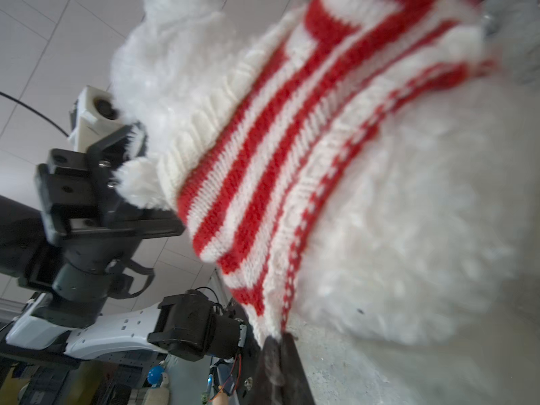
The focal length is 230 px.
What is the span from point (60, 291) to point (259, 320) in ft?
0.787

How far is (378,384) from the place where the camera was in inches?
7.89

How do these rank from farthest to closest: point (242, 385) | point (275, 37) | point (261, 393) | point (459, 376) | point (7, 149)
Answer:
point (7, 149), point (242, 385), point (459, 376), point (275, 37), point (261, 393)

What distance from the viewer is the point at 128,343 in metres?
0.346

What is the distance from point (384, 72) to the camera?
0.065 meters

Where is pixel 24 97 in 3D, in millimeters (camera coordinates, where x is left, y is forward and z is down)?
(524, 513, -210)

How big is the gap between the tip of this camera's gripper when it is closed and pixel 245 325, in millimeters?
349

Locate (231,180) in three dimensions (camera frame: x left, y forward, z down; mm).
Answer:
(16, 95, -8)

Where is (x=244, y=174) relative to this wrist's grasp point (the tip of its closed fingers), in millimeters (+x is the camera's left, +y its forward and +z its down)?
(11, 2, -67)

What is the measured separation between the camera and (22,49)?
50.6cm

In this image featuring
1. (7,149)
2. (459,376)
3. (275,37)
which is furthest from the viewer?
(7,149)

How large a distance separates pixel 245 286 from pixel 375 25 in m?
0.099

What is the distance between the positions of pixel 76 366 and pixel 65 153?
43.8cm

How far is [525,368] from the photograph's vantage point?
13.8 cm

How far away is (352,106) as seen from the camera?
0.066m

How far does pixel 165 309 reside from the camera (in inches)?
13.86

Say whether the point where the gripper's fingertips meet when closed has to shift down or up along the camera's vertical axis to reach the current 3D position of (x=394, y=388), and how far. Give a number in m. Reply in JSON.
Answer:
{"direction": "down", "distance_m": 0.097}

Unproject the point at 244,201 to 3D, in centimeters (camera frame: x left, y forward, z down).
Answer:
(1.0, 9.3, 0.0)

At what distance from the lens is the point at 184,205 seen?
0.104 m

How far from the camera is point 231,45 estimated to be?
0.115 meters

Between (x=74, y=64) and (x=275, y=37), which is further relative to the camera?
(x=74, y=64)

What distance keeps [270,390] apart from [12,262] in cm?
26.2

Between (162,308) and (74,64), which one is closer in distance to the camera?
(162,308)

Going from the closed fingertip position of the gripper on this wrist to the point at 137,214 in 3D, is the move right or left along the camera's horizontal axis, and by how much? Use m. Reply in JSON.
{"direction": "left", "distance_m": 0.102}

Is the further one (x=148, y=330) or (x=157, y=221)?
(x=148, y=330)

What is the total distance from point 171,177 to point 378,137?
3.40 inches

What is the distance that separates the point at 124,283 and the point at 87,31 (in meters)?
0.572
